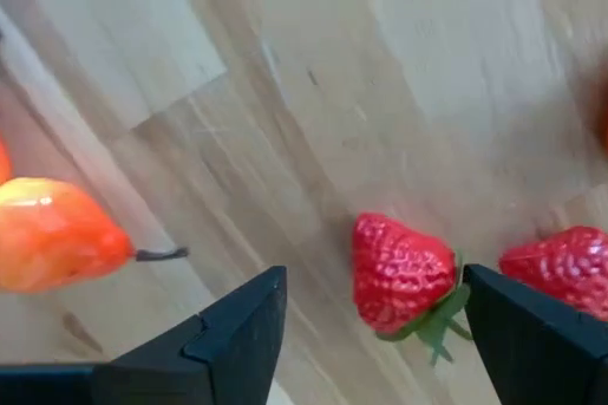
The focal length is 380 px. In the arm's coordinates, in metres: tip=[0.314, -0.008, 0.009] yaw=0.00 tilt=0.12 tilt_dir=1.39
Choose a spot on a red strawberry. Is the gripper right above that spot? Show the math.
Red strawberry: pixel (398, 274)
Spot straight below the gripper: (381, 277)
Error right in the picture ≈ 0.004 m
Error up in the picture ≈ 0.003 m
Picture right, in the arm's axes = (cos(yaw), sin(yaw)) = (cos(0.00), sin(0.00)) = (1.000, 0.000)
Picture up, in the arm's axes = (-sin(yaw), cos(yaw)) = (0.000, 1.000)
Move = error right · picture right + error up · picture up = 0.004 · (1.000, 0.000) + 0.003 · (0.000, 1.000) = (0.004, 0.003) m
Goal = tip + move = (0.314, -0.008) + (0.004, 0.003) = (0.318, -0.005) m
Length of the move = √(0.004² + 0.003²) = 0.005 m
Lined up (within 0.02 m)? 0.005 < 0.02, so yes
